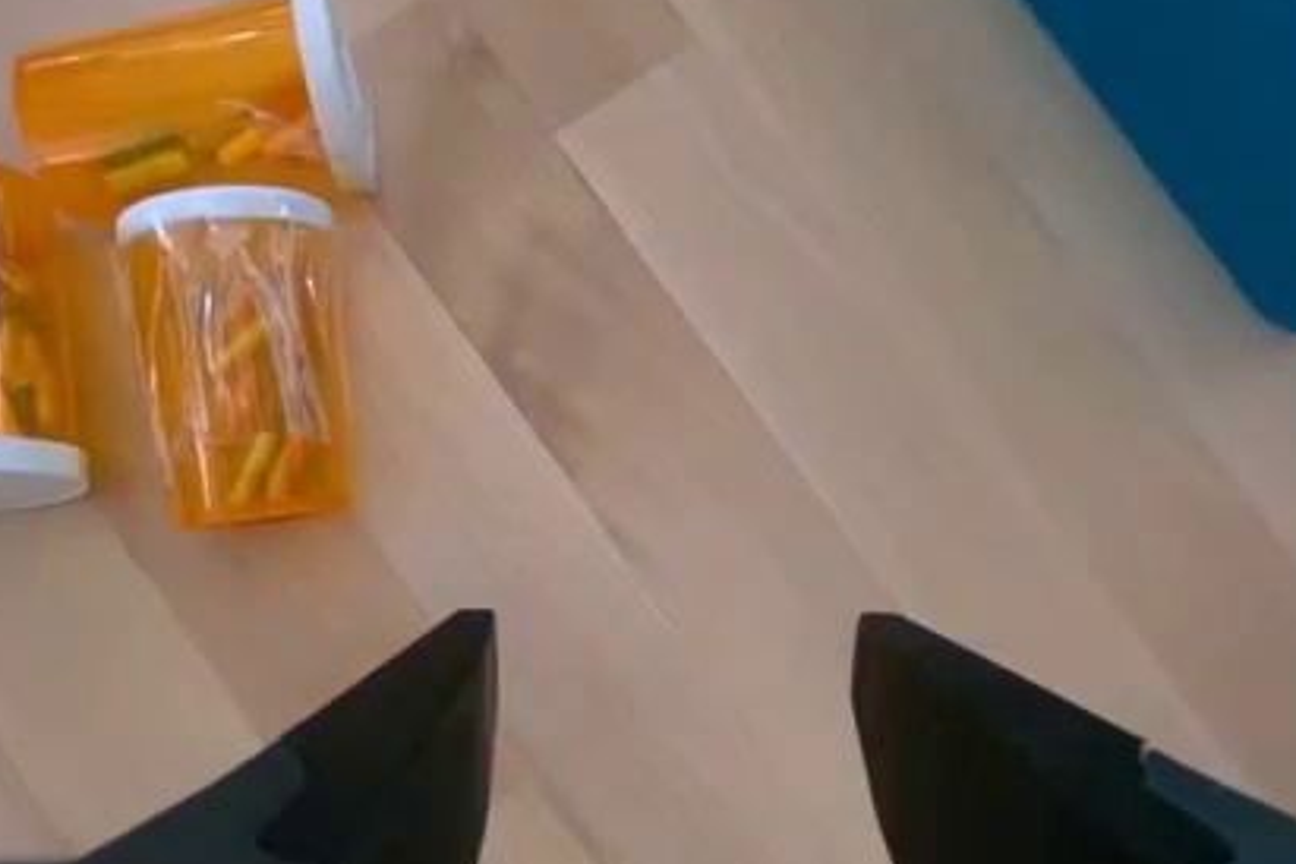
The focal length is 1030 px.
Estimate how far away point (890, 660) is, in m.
0.10
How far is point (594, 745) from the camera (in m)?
0.24
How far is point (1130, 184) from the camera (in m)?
0.27
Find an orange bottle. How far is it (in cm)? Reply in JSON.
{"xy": [200, 99], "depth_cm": 21.0}
